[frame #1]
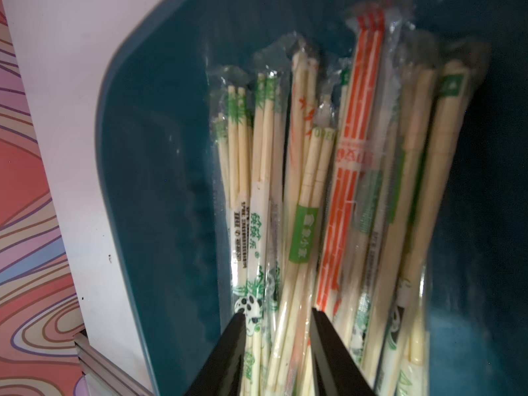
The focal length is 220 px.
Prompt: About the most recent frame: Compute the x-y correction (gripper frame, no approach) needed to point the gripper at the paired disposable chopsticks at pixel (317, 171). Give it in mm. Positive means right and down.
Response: [15, -52]

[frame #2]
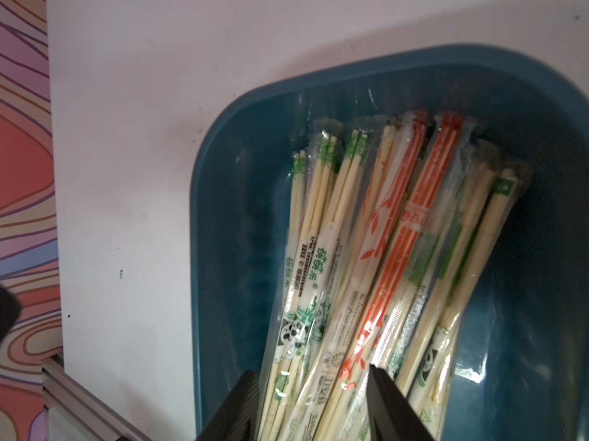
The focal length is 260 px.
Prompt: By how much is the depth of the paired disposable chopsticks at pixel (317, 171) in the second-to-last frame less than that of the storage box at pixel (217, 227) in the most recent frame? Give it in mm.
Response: 57

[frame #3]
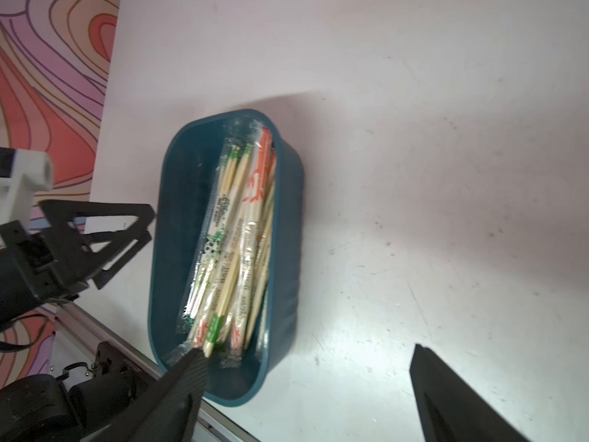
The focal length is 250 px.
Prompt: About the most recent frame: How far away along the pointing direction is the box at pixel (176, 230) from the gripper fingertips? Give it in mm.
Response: 201

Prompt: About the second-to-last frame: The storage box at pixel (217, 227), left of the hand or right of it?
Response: left

